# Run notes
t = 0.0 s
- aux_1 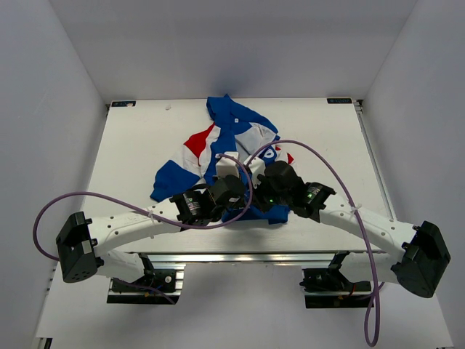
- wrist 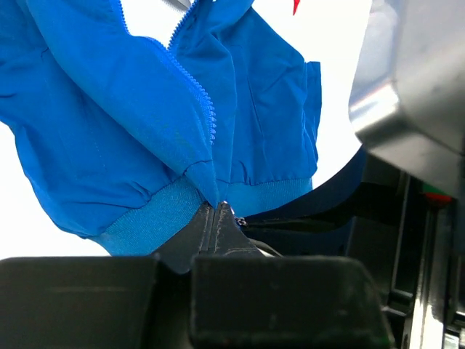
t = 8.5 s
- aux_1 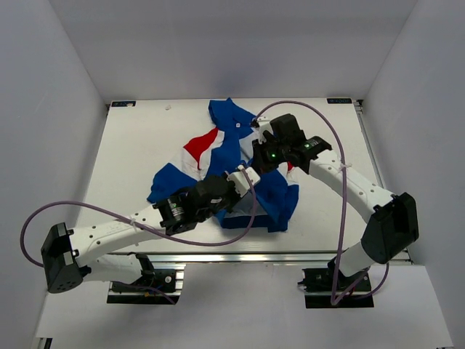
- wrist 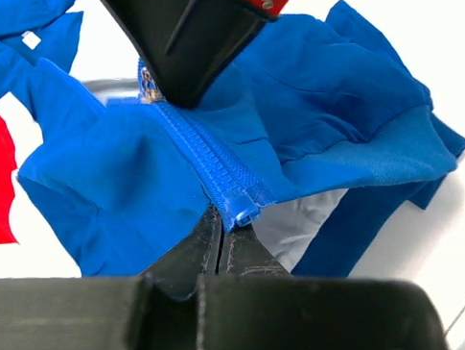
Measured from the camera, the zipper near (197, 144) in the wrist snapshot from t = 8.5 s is fifteen centimetres away.
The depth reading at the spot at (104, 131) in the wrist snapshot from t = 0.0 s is twenty-two centimetres.
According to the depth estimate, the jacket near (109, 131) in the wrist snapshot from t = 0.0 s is twenty-two centimetres from the camera.
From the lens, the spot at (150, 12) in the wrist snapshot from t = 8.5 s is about fourteen centimetres away.
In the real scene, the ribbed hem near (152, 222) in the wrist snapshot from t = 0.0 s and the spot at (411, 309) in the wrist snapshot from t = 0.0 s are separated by sixteen centimetres, point to point.
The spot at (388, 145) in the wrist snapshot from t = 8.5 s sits twenty-five centimetres from the camera.
